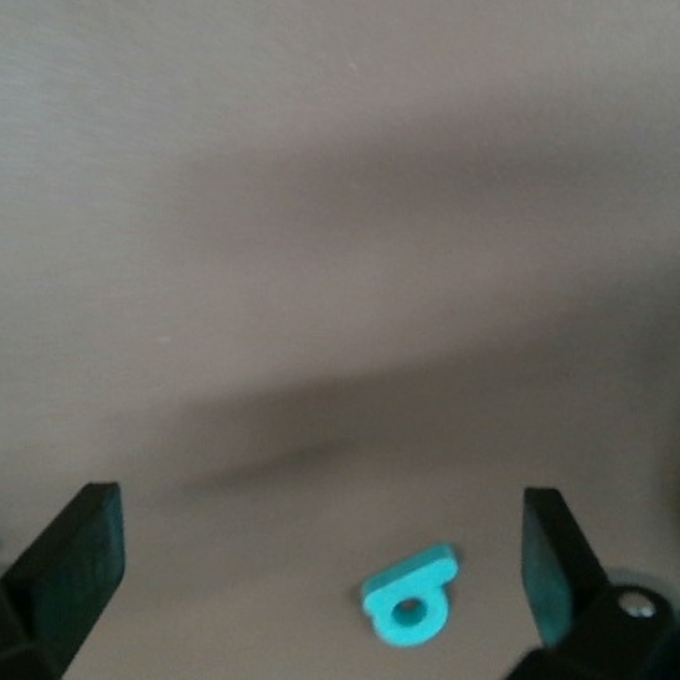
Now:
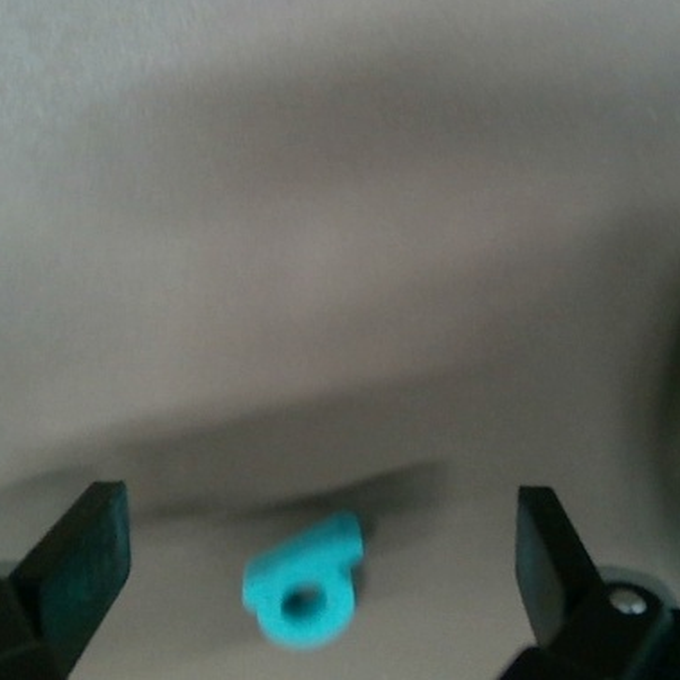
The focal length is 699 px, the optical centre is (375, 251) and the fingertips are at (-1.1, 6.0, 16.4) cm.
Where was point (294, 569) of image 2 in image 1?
[403, 586]
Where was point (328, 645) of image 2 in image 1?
[427, 644]
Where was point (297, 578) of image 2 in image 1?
[405, 593]
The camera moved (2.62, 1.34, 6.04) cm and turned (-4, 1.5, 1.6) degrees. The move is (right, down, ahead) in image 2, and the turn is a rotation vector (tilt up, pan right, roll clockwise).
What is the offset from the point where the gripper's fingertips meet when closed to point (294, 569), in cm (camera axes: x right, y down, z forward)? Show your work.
Same point in image 1: (403, 586)
Lens distortion: small
With the camera's turn undone = (403, 586) rotated by (4, -1.5, -1.6) degrees = (393, 527)
Shift in x = 393 - 294 = 99 px
Pixels from centre = 393 - 375 = 18 px
Depth = (focal length * move right - pixels from centre * move ahead) / shift = (699 * 2.62 - 18 * 6.04) / 99 = (1831.38 - 108.72) / 99 = 1722.66 / 99 = 17.4 cm
Right of the camera = (x - centre x) * depth / focal length = (294 - 375) * 17.4 / 699 = -2.0 cm
Down from the camera = (y - centre y) * depth / focal length = (569 - 251) * 17.4 / 699 = 7.9 cm
From the fingertips = (right, down, depth) - fingertips = (-2.0, 7.9, 17.4) - (-1.1, 6.0, 16.4) = (-0.9, 1.9, 1.0) cm
Between the fingers? no
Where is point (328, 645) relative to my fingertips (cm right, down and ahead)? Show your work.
Same point in image 1: (427, 644)
Lens distortion: small
With the camera's turn undone = (427, 644) rotated by (4, -1.5, -1.6) degrees = (417, 580)
Shift in x = 417 - 328 = 89 px
Pixels from centre = 417 - 375 = 42 px
Depth = (focal length * move right - pixels from centre * move ahead) / shift = (699 * 2.62 - 42 * 6.04) / 89 = (1831.38 - 253.68) / 89 = 1577.7 / 89 = 17.7 cm
Right of the camera = (x - centre x) * depth / focal length = (328 - 375) * 17.7 / 699 = -1.2 cm
Down from the camera = (y - centre y) * depth / focal length = (645 - 251) * 17.7 / 699 = 10.0 cm
From the fingertips = (right, down, depth) - fingertips = (-1.2, 10.0, 17.7) - (-1.1, 6.0, 16.4) = (-0.1, 4.0, 1.3) cm
Between the fingers? no
